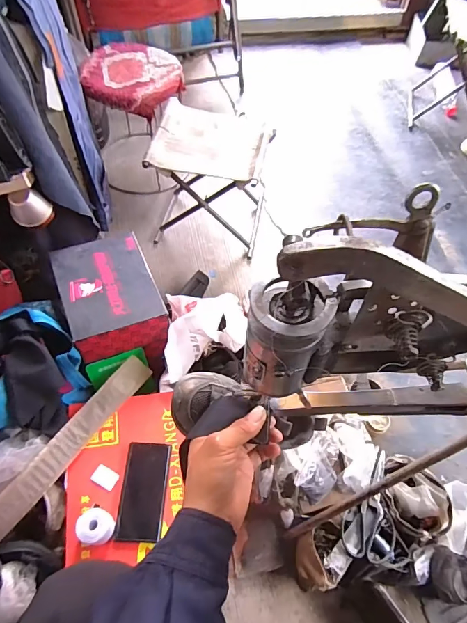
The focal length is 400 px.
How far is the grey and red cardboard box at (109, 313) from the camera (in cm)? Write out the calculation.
Opposite edges: (116, 235), (157, 376)
Physical size across the line of sight ≈ 29.4 cm
Apparent size = √((157 − 116)² + (376 − 235)²) = 147 px
Depth = focal length × physical size ÷ apparent size = 400 × 29.4 ÷ 147 = 80.0 cm
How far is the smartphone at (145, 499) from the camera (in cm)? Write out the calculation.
Opposite edges: (151, 443), (135, 543)
Physical size across the line of sight ≈ 17.7 cm
Apparent size = √((151 − 135)² + (543 − 443)²) = 101 px
Depth = focal length × physical size ÷ apparent size = 400 × 17.7 ÷ 101 = 70.1 cm
